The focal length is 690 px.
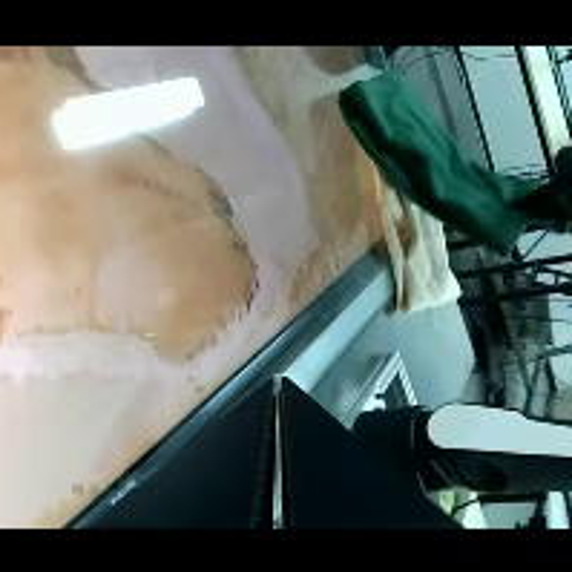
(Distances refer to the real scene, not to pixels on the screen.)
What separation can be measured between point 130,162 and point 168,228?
0.065 metres

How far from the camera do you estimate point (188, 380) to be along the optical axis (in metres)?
0.588

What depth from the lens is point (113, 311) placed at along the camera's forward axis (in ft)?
1.721

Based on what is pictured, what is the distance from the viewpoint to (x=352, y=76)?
1012mm

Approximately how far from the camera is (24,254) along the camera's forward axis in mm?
460

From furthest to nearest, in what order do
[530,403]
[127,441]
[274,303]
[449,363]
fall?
[530,403] → [449,363] → [274,303] → [127,441]

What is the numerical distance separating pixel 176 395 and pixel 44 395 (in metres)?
0.137

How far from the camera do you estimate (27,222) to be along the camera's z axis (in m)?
0.466

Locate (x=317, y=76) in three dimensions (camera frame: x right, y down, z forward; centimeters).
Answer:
(4.1, -27.5, 90.8)

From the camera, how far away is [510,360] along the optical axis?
12.270 feet

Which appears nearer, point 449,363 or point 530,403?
point 449,363

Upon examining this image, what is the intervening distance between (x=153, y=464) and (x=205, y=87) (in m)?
0.366

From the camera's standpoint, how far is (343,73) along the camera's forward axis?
98.4cm

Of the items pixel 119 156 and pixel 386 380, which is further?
pixel 386 380

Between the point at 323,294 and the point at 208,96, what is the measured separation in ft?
0.894

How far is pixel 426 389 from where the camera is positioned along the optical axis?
1.021 meters

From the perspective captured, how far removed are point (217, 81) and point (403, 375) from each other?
44.8cm

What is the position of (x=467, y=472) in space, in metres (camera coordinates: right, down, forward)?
(0.176, 0.182, 0.671)

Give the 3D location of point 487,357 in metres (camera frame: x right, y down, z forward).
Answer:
(1.022, 0.366, 3.520)

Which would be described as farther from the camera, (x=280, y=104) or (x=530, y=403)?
(x=530, y=403)

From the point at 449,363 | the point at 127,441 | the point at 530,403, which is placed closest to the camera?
the point at 127,441

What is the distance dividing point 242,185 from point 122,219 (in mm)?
193

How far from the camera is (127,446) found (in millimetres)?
515
